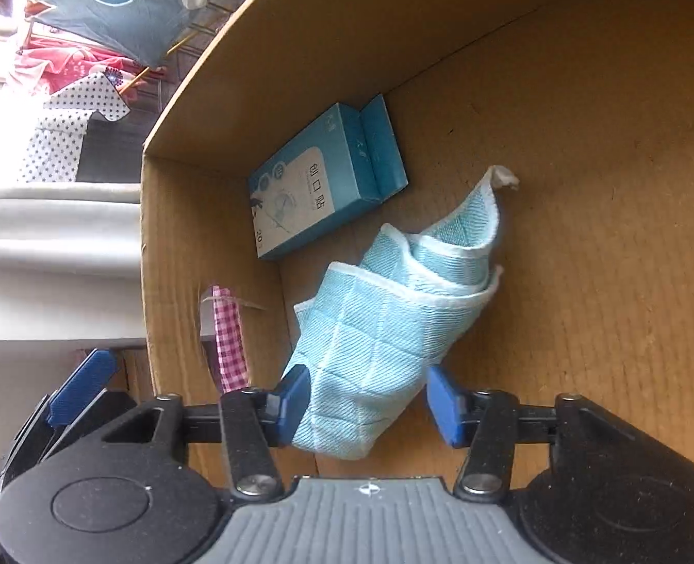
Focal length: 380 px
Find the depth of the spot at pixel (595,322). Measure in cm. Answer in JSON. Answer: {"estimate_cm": 13.9}
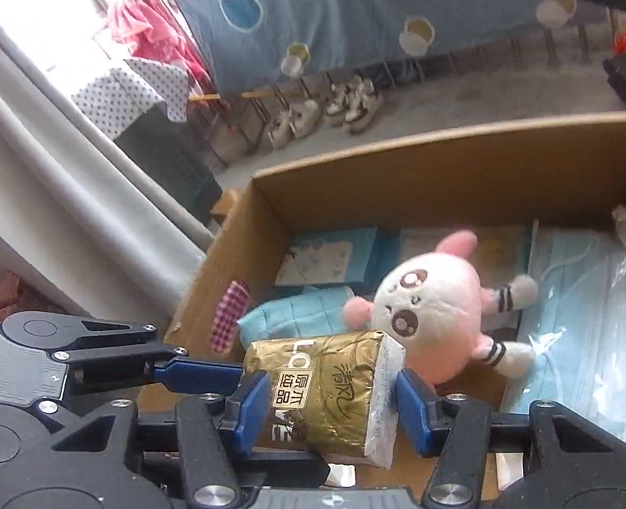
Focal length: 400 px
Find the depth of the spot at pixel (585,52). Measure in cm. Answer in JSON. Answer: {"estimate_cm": 117.5}
